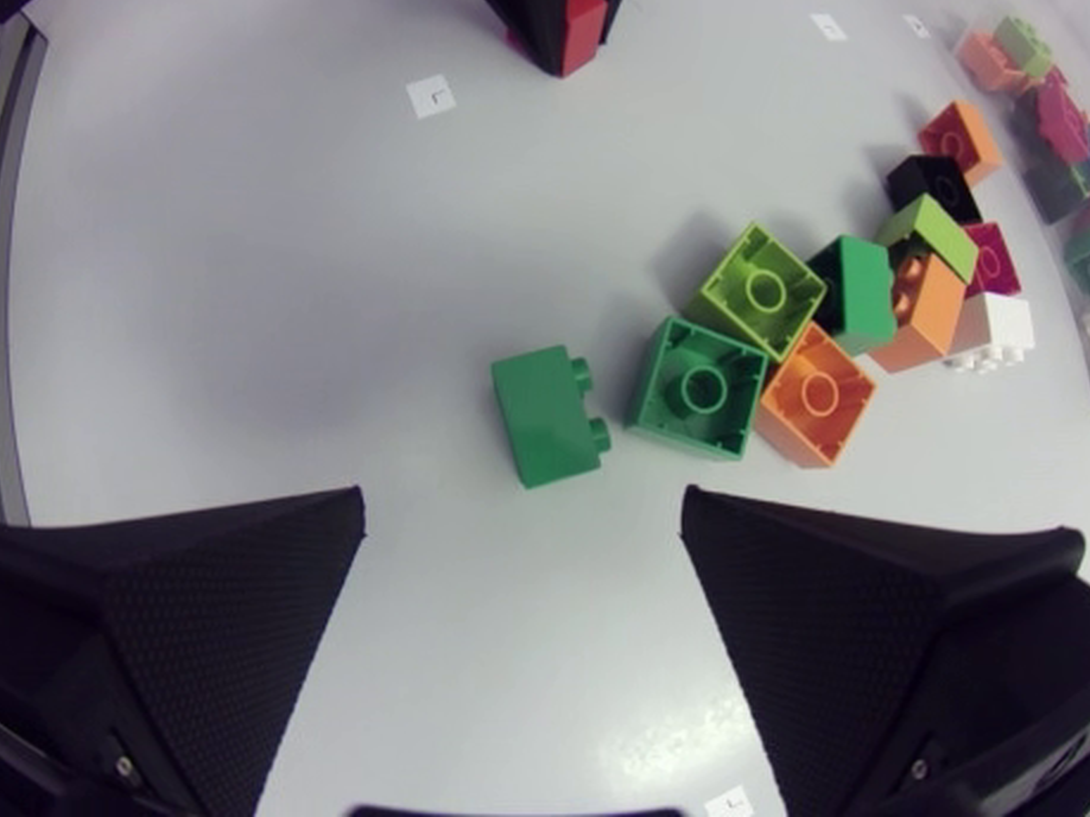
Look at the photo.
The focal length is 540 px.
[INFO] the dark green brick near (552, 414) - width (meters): 0.019
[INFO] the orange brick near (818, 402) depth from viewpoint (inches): 5.7
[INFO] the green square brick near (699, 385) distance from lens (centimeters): 14.8
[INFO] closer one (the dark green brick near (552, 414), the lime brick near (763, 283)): dark green brick
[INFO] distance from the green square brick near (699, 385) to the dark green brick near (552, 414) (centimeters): 4.8
